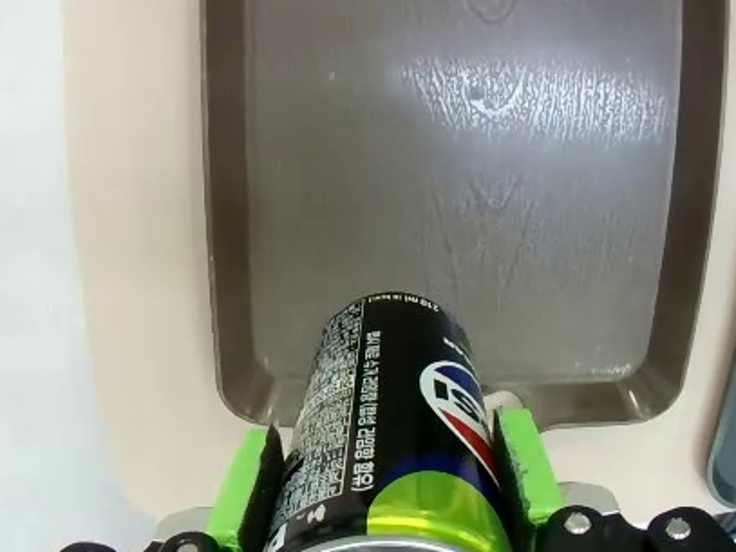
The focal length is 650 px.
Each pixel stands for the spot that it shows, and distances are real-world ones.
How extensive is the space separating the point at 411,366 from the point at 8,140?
328 millimetres

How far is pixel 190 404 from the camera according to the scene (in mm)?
410

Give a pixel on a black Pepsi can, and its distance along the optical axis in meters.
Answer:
[395, 447], 0.115 meters

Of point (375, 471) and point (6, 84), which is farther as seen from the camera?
point (6, 84)

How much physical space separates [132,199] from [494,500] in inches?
12.29

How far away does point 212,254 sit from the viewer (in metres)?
0.350

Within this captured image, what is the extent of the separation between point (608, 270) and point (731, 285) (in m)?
0.094

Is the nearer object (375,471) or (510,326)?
(375,471)

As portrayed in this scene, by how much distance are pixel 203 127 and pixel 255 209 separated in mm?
60

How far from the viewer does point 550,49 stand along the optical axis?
0.335 metres

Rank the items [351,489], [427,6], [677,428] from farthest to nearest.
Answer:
[677,428]
[427,6]
[351,489]

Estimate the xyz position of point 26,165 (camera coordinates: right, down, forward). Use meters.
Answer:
(-0.208, -0.067, 0.358)

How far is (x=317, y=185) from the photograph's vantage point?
360 mm

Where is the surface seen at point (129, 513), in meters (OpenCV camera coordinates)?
(-0.178, 0.176, 0.443)

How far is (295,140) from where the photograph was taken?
352 millimetres

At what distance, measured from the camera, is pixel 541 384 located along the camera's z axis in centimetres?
40.1

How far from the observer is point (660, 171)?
35.7 cm

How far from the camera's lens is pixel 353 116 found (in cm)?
34.8
